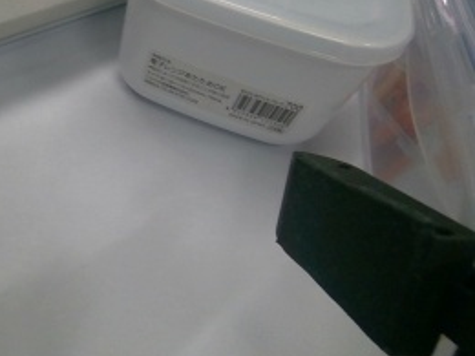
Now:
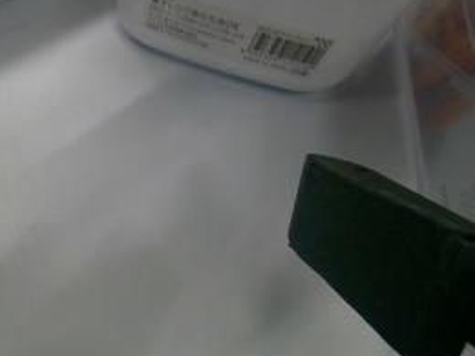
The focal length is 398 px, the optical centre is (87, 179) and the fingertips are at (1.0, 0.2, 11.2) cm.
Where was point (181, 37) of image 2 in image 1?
[175, 93]
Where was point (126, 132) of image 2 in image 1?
[123, 170]
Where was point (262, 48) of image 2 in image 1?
[244, 107]
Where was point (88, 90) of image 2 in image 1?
[90, 131]
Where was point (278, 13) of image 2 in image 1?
[258, 80]
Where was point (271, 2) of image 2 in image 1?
[251, 71]
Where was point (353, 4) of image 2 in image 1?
[318, 78]
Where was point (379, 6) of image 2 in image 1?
[338, 81]
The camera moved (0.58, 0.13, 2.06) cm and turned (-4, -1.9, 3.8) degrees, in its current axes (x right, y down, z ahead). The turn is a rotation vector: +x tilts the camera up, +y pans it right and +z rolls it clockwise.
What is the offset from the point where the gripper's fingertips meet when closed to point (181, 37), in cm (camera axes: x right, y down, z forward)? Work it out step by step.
In image 1: (175, 93)
Lens distortion: small
Corrected for the turn = (175, 93) rotated by (4, 1.9, -3.8) degrees = (184, 56)
Disparity in y = 56 - 37 = 19 px
Pixels from centre = 56 - 179 = -123 px
Depth = (focal length * move down - pixels from centre * move ahead) / disparity = (398 * 0.13 - (-123) * 2.06) / 19 = (51.74 - (-253.38)) / 19 = 305.12 / 19 = 16.1 cm
Right of the camera = (x - centre x) * depth / focal length = (181 - 87) * 16.1 / 398 = 3.8 cm
Down from the camera = (y - centre y) * depth / focal length = (37 - 179) * 16.1 / 398 = -5.7 cm
From the fingertips = (right, down, depth) - fingertips = (3.8, -5.7, 16.1) - (1.0, 0.2, 11.2) = (2.8, -5.9, 4.9) cm
Would closing now pinch that exact spot? no
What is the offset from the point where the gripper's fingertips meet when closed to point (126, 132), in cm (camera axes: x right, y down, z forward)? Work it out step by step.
In image 1: (123, 170)
Lens distortion: small
Corrected for the turn = (123, 170) rotated by (4, 1.9, -3.8) degrees = (135, 139)
Disparity in x = 135 - 126 = 9 px, too small to triangulate
Depth by eye: about 15.5 cm
Right of the camera = (x - centre x) * depth / focal length = (126 - 87) * 15.5 / 398 = 1.5 cm
Down from the camera = (y - centre y) * depth / focal length = (132 - 179) * 15.5 / 398 = -1.8 cm
From the fingertips = (right, down, depth) - fingertips = (1.5, -1.8, 15.5) - (1.0, 0.2, 11.2) = (0.5, -2.0, 4.3) cm
Would closing now pinch that exact spot? no
